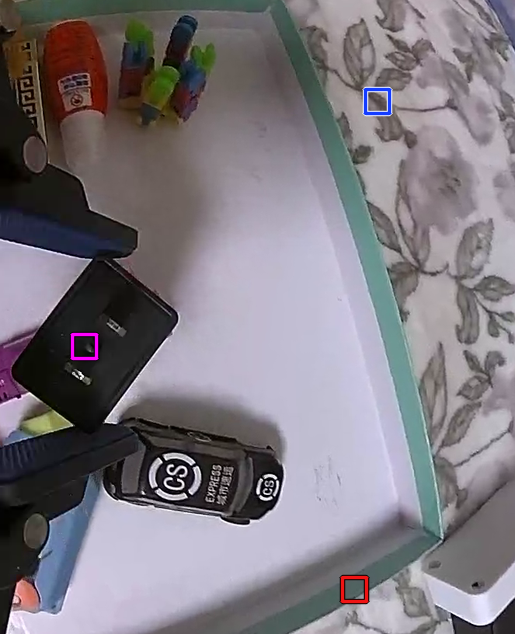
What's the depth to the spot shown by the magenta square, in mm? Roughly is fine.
~112 mm
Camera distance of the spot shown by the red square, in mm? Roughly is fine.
~187 mm
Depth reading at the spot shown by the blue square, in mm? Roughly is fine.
~260 mm
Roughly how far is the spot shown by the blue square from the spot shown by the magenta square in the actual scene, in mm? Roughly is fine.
~231 mm
